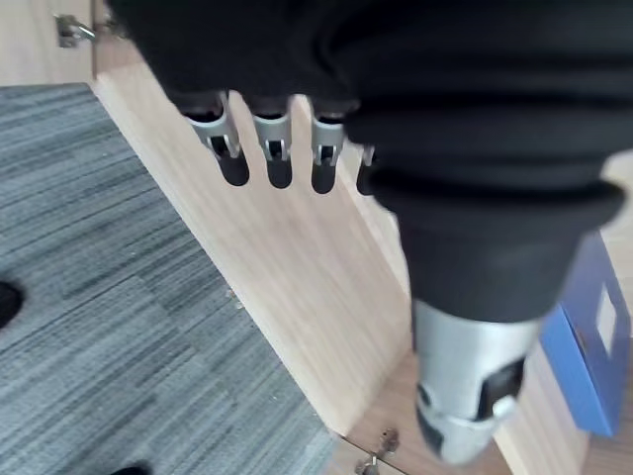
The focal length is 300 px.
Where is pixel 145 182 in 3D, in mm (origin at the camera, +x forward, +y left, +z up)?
(534, 319, 113)

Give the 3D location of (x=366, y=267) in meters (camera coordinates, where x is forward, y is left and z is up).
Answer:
(0.704, -0.099, -0.052)

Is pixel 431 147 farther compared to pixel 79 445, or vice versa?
pixel 79 445

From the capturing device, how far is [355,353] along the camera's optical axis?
66.0cm

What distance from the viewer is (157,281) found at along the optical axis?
0.525 m

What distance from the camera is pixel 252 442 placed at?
0.576 metres

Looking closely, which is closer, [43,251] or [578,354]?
[578,354]

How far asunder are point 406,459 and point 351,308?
11.31 inches

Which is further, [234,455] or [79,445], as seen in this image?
[234,455]

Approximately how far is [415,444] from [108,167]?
2.335 ft

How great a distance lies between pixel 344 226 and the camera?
68.5 centimetres

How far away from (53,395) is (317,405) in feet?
1.476

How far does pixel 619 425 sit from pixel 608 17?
58.1 cm

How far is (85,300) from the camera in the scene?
466 millimetres

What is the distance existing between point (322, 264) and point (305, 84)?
583 millimetres

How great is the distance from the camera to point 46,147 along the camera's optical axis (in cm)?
46.2

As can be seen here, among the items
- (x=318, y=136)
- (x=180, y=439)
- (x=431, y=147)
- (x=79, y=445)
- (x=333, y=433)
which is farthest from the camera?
(x=333, y=433)

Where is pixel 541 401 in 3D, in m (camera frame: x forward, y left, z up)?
(0.331, -0.242, -0.173)

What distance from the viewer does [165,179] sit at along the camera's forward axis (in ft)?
1.711

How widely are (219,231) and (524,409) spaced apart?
49.6cm

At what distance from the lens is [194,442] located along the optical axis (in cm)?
52.2

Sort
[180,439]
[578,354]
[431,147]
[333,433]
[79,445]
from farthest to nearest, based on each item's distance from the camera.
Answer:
[333,433] → [180,439] → [79,445] → [578,354] → [431,147]

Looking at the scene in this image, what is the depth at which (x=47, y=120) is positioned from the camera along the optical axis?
0.468 m
